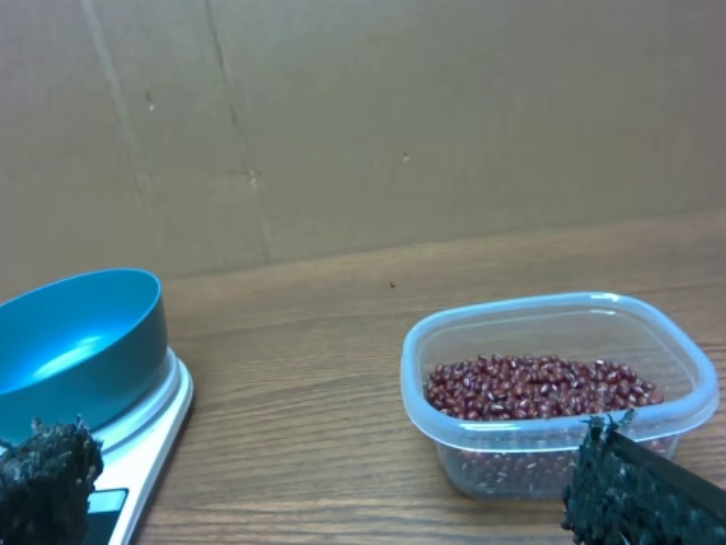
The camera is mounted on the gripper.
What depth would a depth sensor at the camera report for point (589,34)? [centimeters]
around 52.1 cm

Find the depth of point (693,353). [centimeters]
around 26.3 cm

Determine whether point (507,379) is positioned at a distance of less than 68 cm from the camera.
yes

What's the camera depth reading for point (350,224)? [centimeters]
around 62.3 cm

